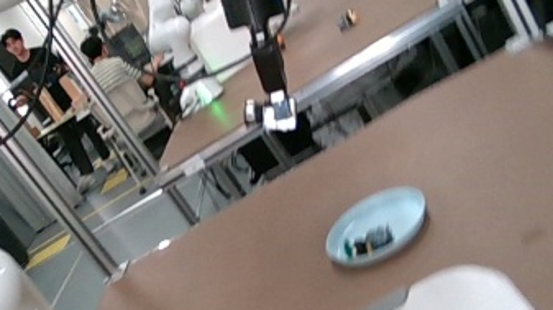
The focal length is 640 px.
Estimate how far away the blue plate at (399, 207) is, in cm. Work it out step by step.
Real span ≈ 17.9 cm
Opposite edges: (327, 253), (424, 204)
Apparent span = √((424 − 327)² + (253 − 204)²) = 109 px
Depth = focal length × real span / apparent span = 640 × 17.9 / 109 = 105.1 cm
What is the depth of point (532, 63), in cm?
127.4
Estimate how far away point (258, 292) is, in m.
1.149
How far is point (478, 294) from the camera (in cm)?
58.3
